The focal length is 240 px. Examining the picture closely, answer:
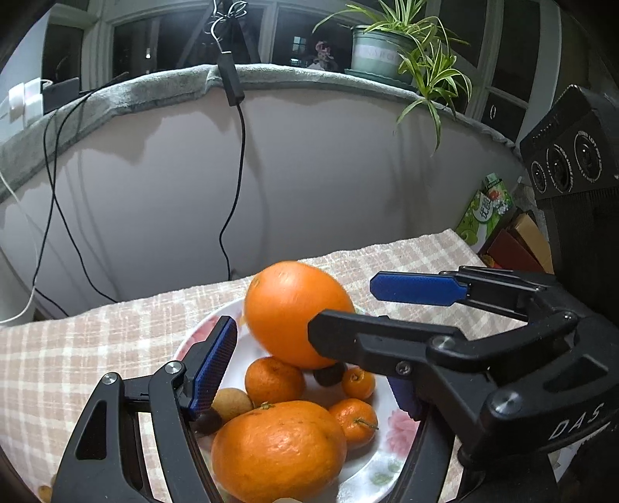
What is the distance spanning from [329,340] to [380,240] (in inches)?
20.20

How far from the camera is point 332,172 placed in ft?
1.223

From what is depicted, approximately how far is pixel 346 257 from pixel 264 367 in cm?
17.2

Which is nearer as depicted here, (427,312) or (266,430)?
(266,430)

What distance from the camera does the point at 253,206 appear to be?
36.2cm

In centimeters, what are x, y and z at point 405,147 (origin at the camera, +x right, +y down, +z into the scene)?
(19.0, -20.7, 38.8)

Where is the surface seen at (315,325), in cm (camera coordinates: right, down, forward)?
(0.4, 2.5, 8.6)

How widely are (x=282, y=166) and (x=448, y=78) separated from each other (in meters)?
0.264

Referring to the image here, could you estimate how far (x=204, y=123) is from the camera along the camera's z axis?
241 mm

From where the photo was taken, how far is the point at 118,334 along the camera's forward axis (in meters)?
0.165

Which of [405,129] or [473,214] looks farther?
[473,214]

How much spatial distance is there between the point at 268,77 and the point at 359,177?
237mm

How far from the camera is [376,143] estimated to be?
0.360 meters

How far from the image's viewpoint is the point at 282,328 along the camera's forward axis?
4.92 inches

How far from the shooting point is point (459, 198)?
1.903 ft

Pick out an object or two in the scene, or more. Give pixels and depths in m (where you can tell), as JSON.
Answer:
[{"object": "black cable", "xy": [238, 185]}, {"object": "pale brown longan", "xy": [232, 404], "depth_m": 0.125}, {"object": "dark round fruit", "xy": [329, 375], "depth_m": 0.154}, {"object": "spider plant", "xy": [422, 50]}, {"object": "large mandarin", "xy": [278, 449], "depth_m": 0.074}]

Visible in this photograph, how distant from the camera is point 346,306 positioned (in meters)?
0.139

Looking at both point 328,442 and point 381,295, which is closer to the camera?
point 328,442
